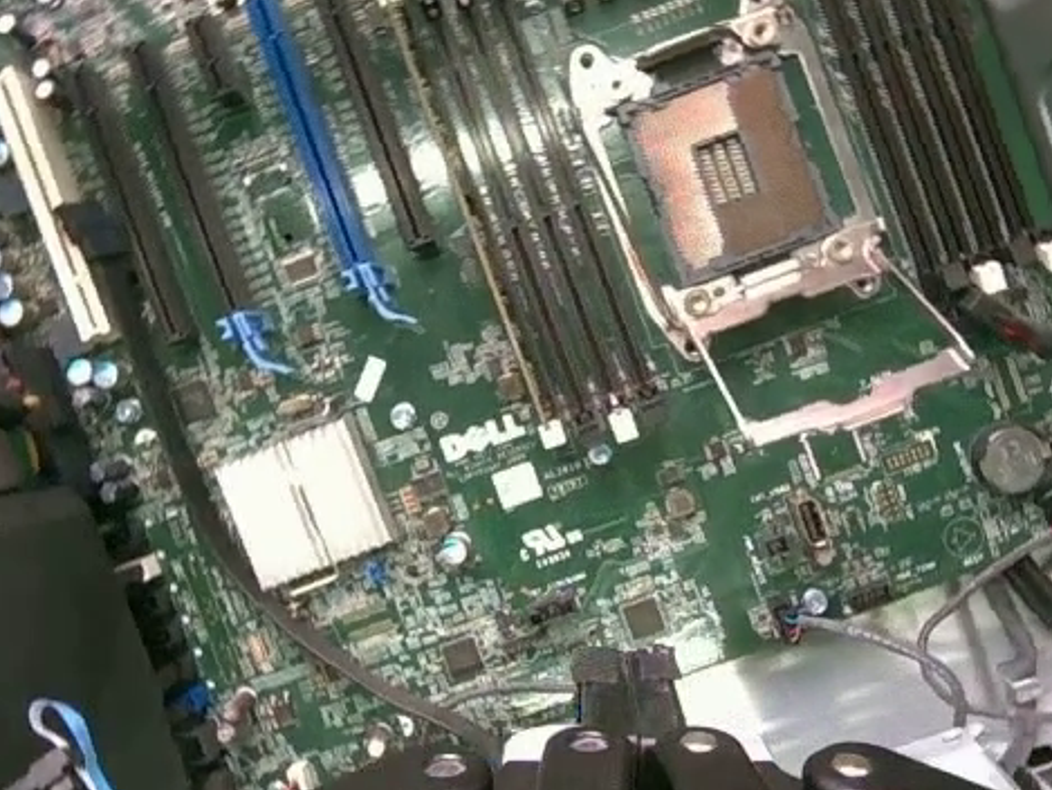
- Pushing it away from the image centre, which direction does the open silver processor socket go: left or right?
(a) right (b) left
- a
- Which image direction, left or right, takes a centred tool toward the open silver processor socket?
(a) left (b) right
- b
